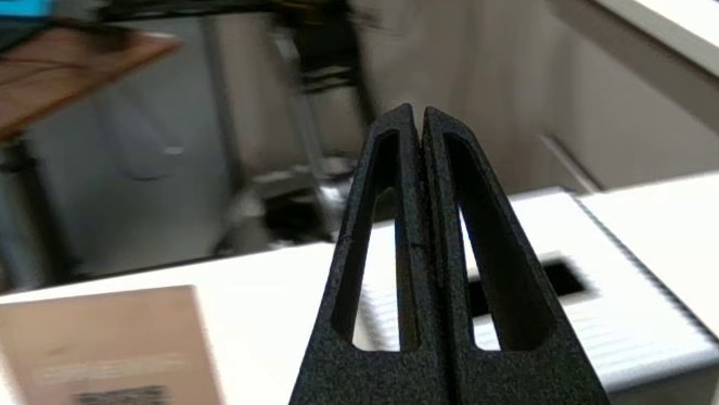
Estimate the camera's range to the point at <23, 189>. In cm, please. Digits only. 139.4
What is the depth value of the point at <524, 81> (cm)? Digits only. 167.7
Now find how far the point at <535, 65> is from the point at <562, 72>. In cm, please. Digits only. 14.6
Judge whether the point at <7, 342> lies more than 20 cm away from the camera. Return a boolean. true
